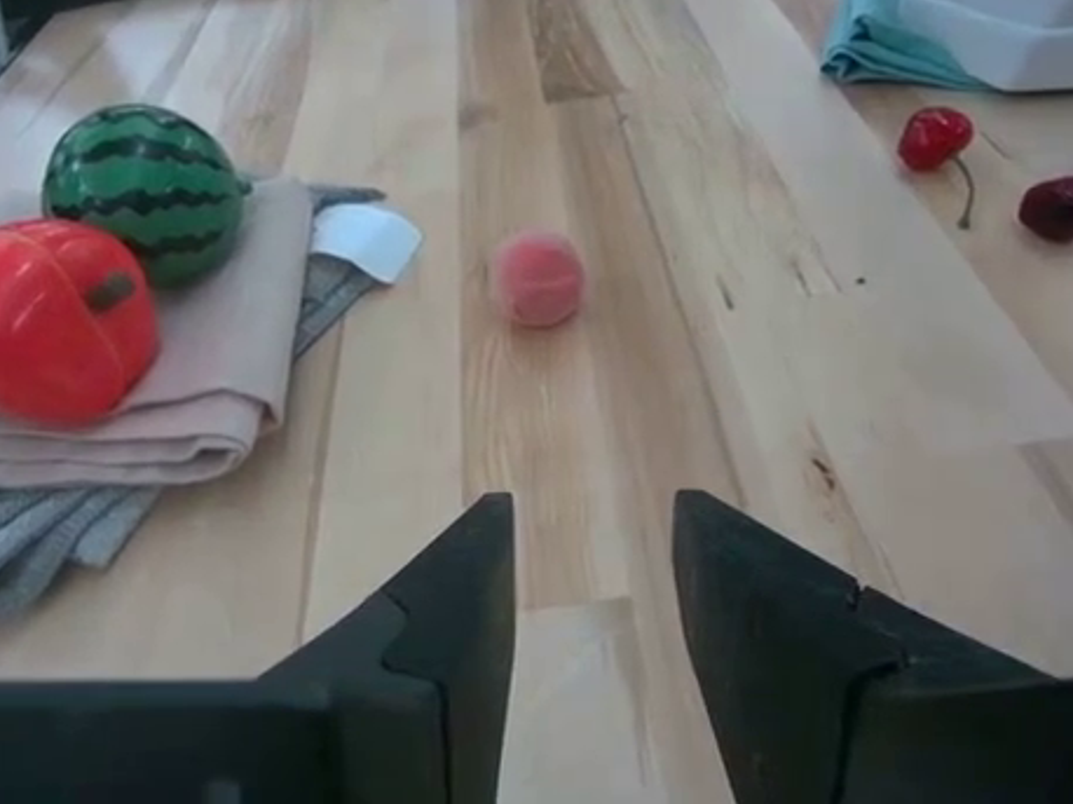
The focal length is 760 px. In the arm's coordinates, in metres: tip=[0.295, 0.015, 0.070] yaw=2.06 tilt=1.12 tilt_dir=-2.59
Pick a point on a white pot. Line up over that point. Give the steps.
White pot: pixel (1071, 12)
Going straight down, the gripper lands at: (618, 734)
Gap right in the picture: about 0.193 m
Gap up in the picture: about 0.242 m
Picture right, in the arm's axes = (cos(yaw), sin(yaw)) = (cos(2.06), sin(2.06)) = (-0.470, 0.883)
Picture up, in the arm's axes = (-sin(yaw), cos(yaw)) = (-0.883, -0.470)
Move = gap right * picture right + gap up * picture up = 0.193 * (-0.470, 0.883) + 0.242 * (-0.883, -0.470) = (-0.304, 0.057) m
New position = tip + move = (0.295, 0.015) + (-0.304, 0.057) = (-0.009, 0.072) m
Distance to move = sqrt((-0.304)^2 + 0.057^2) = 0.309 m
Already lined up (within 0.02 m)? 0.309 >= 0.02, so no
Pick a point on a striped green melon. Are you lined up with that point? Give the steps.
Striped green melon: pixel (148, 186)
Going straight down, the gripper lands at: (618, 734)
Gap right in the picture: about -0.133 m
Gap up in the picture: about 0.147 m
Picture right, in the arm's axes = (cos(yaw), sin(yaw)) = (cos(2.06), sin(2.06)) = (-0.470, 0.883)
Picture up, in the arm's axes = (-sin(yaw), cos(yaw)) = (-0.883, -0.470)
Move = gap right * picture right + gap up * picture up = -0.133 * (-0.470, 0.883) + 0.147 * (-0.883, -0.470) = (-0.067, -0.187) m
New position = tip + move = (0.295, 0.015) + (-0.067, -0.187) = (0.228, -0.172) m
Distance to move = sqrt((-0.067)^2 + (-0.187)^2) = 0.199 m
Lined up (within 0.02 m)? 0.199 >= 0.02, so no
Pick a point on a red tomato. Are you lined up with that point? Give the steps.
Red tomato: pixel (40, 315)
Going straight down, the gripper lands at: (618, 734)
Gap right in the picture: about -0.145 m
Gap up in the picture: about 0.091 m
Picture right, in the arm's axes = (cos(yaw), sin(yaw)) = (cos(2.06), sin(2.06)) = (-0.470, 0.883)
Picture up, in the arm's axes = (-sin(yaw), cos(yaw)) = (-0.883, -0.470)
Move = gap right * picture right + gap up * picture up = -0.145 * (-0.470, 0.883) + 0.091 * (-0.883, -0.470) = (-0.012, -0.171) m
New position = tip + move = (0.295, 0.015) + (-0.012, -0.171) = (0.283, -0.156) m
Distance to move = sqrt((-0.012)^2 + (-0.171)^2) = 0.171 m
Lined up (within 0.02 m)? 0.171 >= 0.02, so no
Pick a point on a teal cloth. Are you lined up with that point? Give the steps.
Teal cloth: pixel (872, 55)
Going straight down, the gripper lands at: (618, 734)
Gap right in the picture: about 0.134 m
Gap up in the picture: about 0.275 m
Picture right, in the arm's axes = (cos(yaw), sin(yaw)) = (cos(2.06), sin(2.06)) = (-0.470, 0.883)
Picture up, in the arm's axes = (-sin(yaw), cos(yaw)) = (-0.883, -0.470)
Move = gap right * picture right + gap up * picture up = 0.134 * (-0.470, 0.883) + 0.275 * (-0.883, -0.470) = (-0.306, -0.011) m
New position = tip + move = (0.295, 0.015) + (-0.306, -0.011) = (-0.011, 0.004) m
Distance to move = sqrt((-0.306)^2 + (-0.011)^2) = 0.306 m
Lined up (within 0.02 m)? 0.306 >= 0.02, so no
